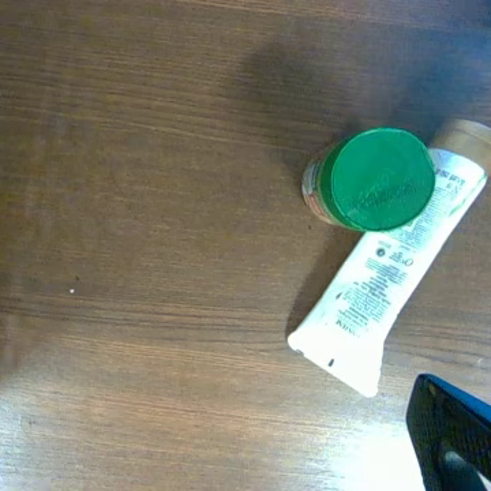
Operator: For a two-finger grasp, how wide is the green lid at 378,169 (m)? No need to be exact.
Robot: roughly 0.07m
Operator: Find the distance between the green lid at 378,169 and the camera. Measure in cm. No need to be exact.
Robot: Maybe 28cm.
